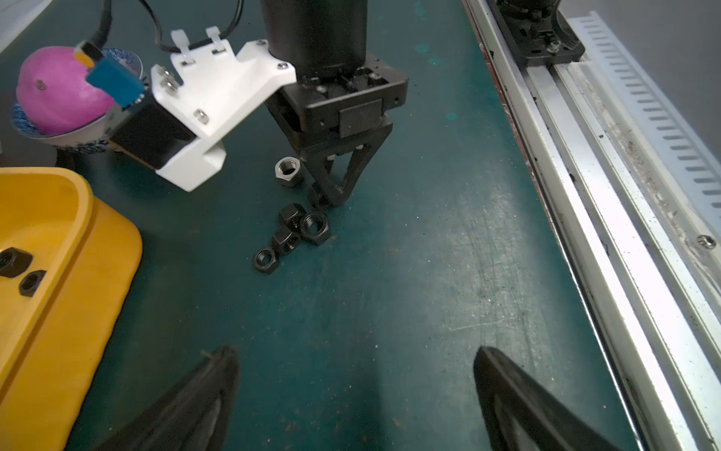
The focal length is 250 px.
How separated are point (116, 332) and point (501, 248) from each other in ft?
0.98

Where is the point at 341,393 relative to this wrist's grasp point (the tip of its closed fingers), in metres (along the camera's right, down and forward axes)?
(-0.010, 0.055, 0.067)

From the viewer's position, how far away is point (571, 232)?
0.648ft

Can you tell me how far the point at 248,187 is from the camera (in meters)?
0.24

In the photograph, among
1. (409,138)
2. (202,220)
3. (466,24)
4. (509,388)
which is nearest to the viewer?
(509,388)

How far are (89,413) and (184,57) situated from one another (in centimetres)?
22.4

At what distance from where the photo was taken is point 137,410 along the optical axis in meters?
0.17

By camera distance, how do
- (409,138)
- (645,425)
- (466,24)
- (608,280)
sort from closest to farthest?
(645,425) → (608,280) → (409,138) → (466,24)

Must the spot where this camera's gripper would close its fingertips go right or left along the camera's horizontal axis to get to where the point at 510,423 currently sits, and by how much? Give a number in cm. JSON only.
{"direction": "right", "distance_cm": 4.8}

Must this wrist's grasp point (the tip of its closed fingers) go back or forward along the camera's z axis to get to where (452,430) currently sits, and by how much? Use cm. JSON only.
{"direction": "forward", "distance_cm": 5.5}

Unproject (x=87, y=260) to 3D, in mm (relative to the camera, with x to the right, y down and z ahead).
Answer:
(-172, 25, 160)

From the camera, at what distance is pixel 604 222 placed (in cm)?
19.8

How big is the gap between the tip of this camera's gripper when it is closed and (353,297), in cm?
9.3

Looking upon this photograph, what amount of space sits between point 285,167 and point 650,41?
423mm

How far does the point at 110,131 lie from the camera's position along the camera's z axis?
0.371ft

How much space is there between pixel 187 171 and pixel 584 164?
0.30 meters

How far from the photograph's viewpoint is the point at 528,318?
6.83 inches

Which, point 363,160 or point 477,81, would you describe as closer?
point 363,160

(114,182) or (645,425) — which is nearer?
(645,425)

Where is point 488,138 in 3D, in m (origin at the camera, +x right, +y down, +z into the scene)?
(0.127, -0.073, 0.243)

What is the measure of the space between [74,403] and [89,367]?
0.02m

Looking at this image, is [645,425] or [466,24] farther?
[466,24]

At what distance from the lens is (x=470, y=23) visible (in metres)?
0.32

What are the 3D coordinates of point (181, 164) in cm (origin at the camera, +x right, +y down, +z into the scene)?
(-8.6, -2.5, 12.5)

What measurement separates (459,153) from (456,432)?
0.20 m

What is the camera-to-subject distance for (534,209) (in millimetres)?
208

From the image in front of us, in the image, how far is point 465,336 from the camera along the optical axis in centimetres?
17.1
